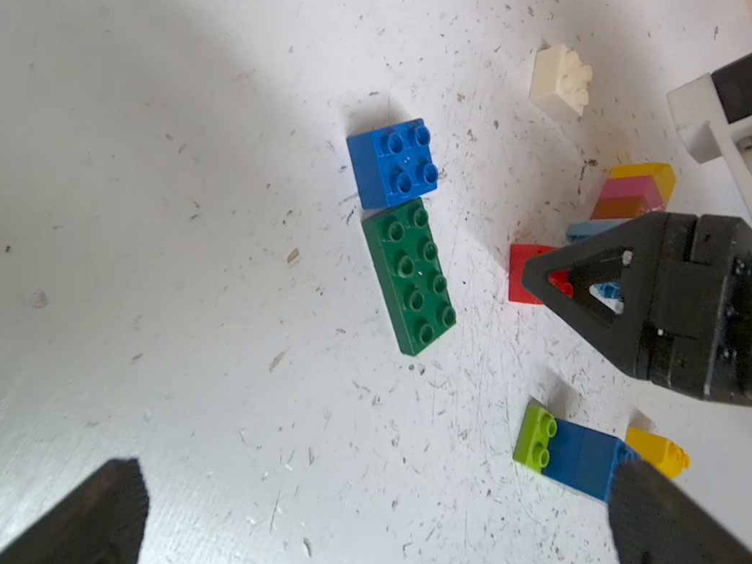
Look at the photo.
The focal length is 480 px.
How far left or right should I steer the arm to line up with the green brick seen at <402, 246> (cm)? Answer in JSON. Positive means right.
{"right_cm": 1.2}
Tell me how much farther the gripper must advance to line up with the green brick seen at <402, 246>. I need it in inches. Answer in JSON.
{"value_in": 5.1}
